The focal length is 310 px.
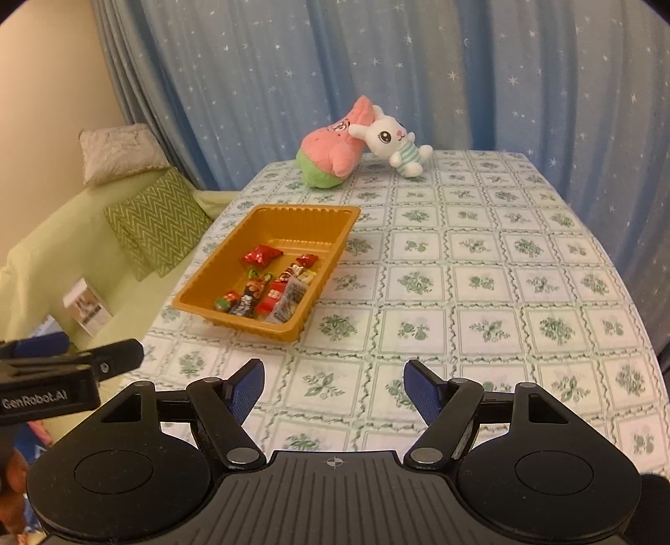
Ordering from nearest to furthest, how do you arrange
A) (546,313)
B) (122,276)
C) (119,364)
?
(119,364)
(546,313)
(122,276)

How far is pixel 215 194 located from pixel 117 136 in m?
0.64

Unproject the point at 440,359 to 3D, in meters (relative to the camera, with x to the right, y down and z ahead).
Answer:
(0.128, 0.083, 0.356)

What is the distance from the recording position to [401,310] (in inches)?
16.69

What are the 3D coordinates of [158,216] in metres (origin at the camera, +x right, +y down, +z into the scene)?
(-0.761, -0.320, 1.183)

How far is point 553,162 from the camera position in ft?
2.46

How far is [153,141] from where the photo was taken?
1.22 meters

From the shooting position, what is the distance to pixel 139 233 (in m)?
1.13

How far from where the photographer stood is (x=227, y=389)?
0.09 meters

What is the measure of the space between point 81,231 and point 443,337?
1.40 meters

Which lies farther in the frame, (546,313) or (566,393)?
(546,313)

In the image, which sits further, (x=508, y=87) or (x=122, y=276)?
(x=122, y=276)

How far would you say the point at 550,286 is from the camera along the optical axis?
39.2 cm

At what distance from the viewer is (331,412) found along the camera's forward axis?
0.34 m

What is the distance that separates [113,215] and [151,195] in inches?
7.80

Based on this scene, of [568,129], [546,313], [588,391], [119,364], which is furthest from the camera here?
[568,129]

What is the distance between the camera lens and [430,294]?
433mm

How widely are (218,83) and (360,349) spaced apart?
4.072 feet

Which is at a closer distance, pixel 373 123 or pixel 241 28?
pixel 373 123

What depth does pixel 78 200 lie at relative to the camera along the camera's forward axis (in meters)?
1.00

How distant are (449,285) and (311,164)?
1.374 feet

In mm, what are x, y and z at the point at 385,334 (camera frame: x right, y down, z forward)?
(67, 57, 400)

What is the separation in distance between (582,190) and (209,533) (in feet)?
3.70
